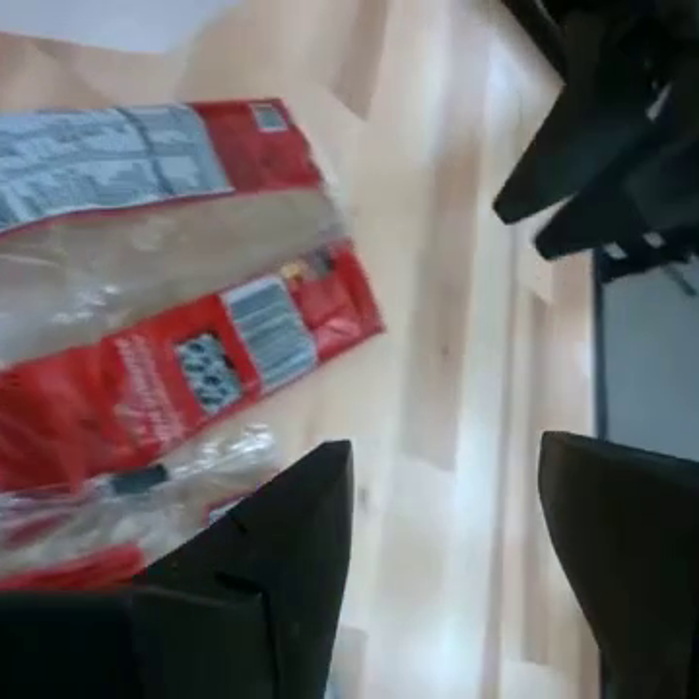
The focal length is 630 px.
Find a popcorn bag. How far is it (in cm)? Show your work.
Pixel: (101, 251)
Edges: (47, 110), (163, 455)
Size in the image = √((163 − 47)² + (455 − 110)²) = 364 px
True size ≈ 11.1 cm
Depth = focal length × true size ÷ size in the image = 630 × 11.1 ÷ 364 = 19.2 cm
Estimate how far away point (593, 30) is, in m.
0.25
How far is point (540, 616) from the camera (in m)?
0.34
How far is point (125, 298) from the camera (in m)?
0.19
